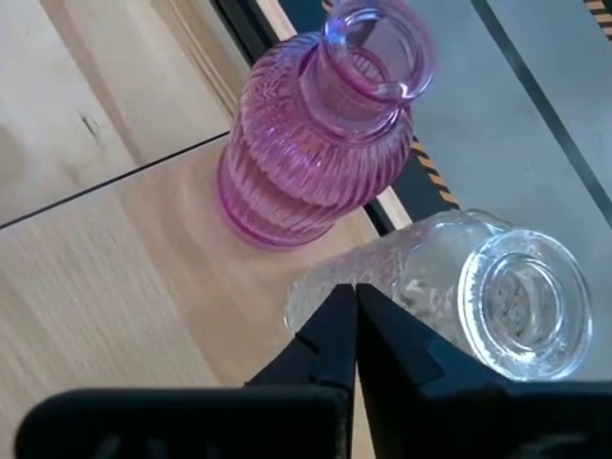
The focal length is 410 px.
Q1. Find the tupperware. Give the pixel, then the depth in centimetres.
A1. Not found

Q2. Check whether pixel (515, 63) lies at a greater depth than the pink ribbed vase at (311, 140). (Y/N)
A2. Y

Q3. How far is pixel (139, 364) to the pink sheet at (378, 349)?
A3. Not found

